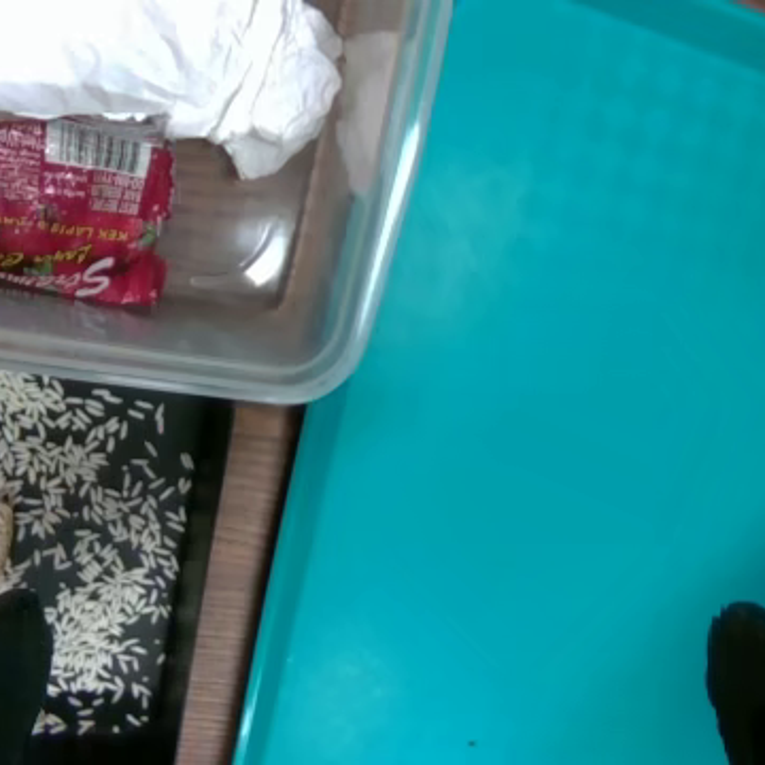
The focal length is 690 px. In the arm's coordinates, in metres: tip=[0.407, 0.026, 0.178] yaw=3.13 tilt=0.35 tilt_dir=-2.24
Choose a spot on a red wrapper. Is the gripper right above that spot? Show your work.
Red wrapper: pixel (28, 198)
Where the gripper would land: (278, 391)
Gap right in the image: about -0.082 m
Gap up in the image: about 0.070 m
Image right, in the arm's axes = (cos(yaw), sin(yaw)) = (cos(3.13), sin(3.13)) = (-1.000, 0.012)
Image up, in the arm's axes = (-sin(yaw), cos(yaw)) = (-0.012, -1.000)
Move = gap right * image right + gap up * image up = -0.082 * (-1.000, 0.012) + 0.070 * (-0.012, -1.000) = (0.081, -0.071) m
Goal = tip + move = (0.407, 0.026) + (0.081, -0.071) = (0.488, -0.045) m
Length of the move = sqrt(0.081^2 + (-0.071)^2) = 0.108 m
Lined up (within 0.02 m)? 0.108 >= 0.02, so no
